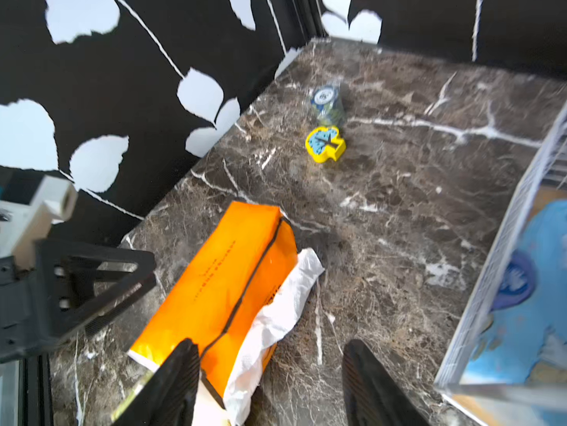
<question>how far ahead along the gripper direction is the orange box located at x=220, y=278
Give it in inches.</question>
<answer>Still 4.1 inches.</answer>
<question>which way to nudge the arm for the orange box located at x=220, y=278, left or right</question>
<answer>The answer is left.</answer>
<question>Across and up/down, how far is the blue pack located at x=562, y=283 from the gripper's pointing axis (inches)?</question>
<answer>The sideways and vertical offset from the gripper's axis to the blue pack located at x=562, y=283 is 7.4 inches right and 1.2 inches down.</answer>
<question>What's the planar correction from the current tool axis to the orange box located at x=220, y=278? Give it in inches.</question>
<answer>Move the gripper 1.6 inches left and 2.5 inches down.</answer>
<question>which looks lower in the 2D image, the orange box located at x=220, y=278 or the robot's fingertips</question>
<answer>In the 2D image, the robot's fingertips appear lower than the orange box located at x=220, y=278.</answer>
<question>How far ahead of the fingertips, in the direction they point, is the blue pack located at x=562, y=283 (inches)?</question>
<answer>Approximately 2.6 inches.</answer>
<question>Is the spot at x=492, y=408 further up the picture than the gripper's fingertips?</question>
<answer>No.</answer>
